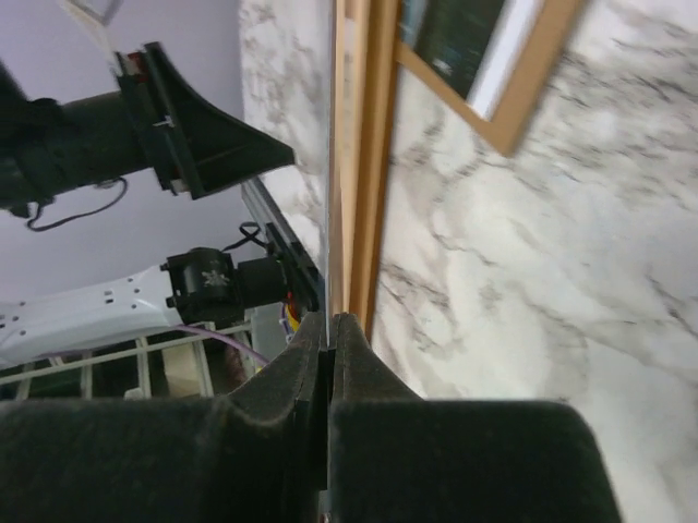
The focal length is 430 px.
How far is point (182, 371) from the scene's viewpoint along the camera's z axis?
2.680 m

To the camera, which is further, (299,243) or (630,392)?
(299,243)

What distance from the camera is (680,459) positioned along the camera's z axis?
14.2 centimetres

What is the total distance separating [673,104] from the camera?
0.408ft

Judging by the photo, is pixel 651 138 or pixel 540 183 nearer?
pixel 651 138

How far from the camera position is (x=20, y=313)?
44.9 cm

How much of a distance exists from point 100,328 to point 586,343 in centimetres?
47.8

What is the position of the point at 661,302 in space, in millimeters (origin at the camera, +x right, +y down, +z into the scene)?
(101, 13, 138)

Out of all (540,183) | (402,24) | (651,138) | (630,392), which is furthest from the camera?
(402,24)

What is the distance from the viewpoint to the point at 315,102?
0.384 m

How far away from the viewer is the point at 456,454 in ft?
0.102

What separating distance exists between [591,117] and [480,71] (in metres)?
0.059

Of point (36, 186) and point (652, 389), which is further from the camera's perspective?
point (36, 186)

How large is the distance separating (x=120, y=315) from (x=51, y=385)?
240.4 cm

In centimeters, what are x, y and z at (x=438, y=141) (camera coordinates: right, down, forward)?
(4.7, -6.6, 23.0)

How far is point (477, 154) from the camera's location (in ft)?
0.673

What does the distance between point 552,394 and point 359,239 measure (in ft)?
0.548

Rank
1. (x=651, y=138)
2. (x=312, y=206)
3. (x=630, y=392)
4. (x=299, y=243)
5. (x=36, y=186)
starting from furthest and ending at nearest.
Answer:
1. (x=299, y=243)
2. (x=312, y=206)
3. (x=36, y=186)
4. (x=630, y=392)
5. (x=651, y=138)

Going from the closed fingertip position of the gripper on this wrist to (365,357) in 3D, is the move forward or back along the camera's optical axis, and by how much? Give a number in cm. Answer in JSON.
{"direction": "back", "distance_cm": 5.1}

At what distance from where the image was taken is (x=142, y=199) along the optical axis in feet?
2.415

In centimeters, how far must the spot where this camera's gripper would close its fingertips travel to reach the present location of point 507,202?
10.0

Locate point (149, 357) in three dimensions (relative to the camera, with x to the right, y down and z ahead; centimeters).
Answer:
(-129.4, 60.4, 272.9)

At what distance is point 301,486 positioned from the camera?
0.061 meters

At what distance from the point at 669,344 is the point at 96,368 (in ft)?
9.938

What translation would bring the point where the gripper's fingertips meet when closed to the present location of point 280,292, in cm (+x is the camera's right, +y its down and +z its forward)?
(-8.6, 1.7, 40.6)

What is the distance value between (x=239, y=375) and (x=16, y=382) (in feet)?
3.947

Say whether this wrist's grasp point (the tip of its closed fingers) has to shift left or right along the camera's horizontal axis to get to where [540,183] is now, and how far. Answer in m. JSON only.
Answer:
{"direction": "right", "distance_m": 0.083}
